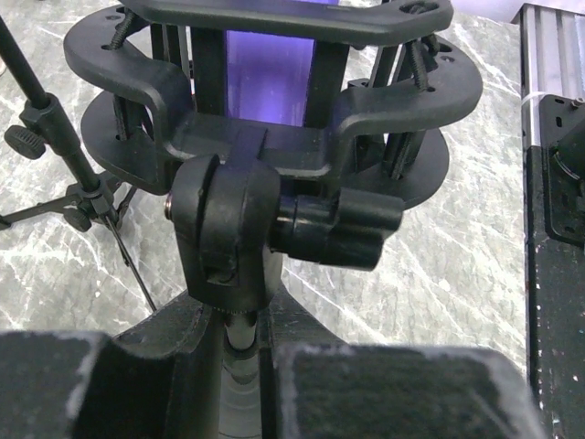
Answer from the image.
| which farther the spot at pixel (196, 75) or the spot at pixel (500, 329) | spot at pixel (500, 329) |
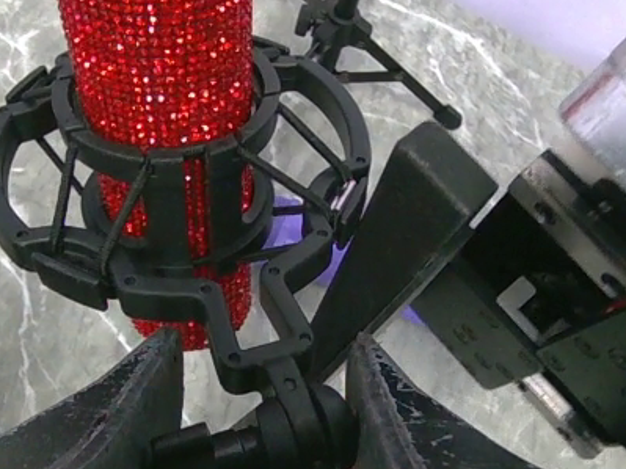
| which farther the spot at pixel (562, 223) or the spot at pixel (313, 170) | spot at pixel (313, 170) |
